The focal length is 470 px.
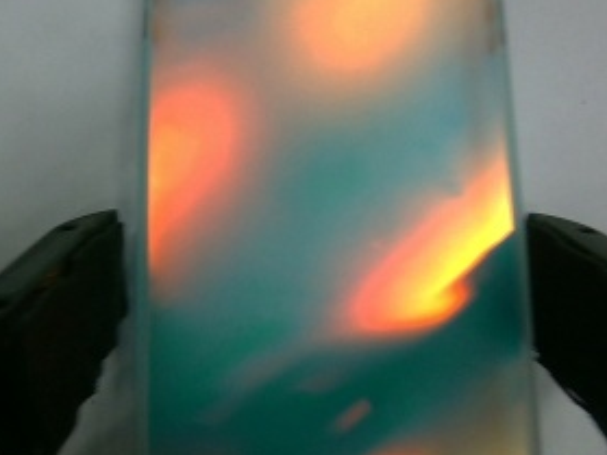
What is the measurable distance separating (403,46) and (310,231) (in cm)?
4.8

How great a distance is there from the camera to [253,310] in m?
0.08

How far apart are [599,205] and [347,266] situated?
60mm

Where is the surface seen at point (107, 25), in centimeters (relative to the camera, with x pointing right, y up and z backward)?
(-4.4, 4.5, -10.3)

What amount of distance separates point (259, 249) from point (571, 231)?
51 millimetres

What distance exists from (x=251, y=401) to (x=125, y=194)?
4.5cm

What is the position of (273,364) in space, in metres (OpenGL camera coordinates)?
(-0.005, -0.024, -0.082)

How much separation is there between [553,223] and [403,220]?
25 millimetres

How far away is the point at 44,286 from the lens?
63 mm

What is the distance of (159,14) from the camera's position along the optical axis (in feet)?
0.33

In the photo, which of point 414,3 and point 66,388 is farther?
point 414,3

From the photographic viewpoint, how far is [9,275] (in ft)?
0.22

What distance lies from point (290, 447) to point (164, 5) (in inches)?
3.66

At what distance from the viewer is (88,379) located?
73mm

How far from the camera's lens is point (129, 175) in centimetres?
9.0

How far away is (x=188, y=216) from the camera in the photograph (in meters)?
0.09

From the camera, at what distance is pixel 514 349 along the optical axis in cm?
8.5

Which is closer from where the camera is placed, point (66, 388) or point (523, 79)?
point (66, 388)

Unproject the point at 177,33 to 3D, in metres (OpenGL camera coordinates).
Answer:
(-0.027, 0.041, -0.099)

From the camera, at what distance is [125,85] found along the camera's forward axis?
0.10 metres
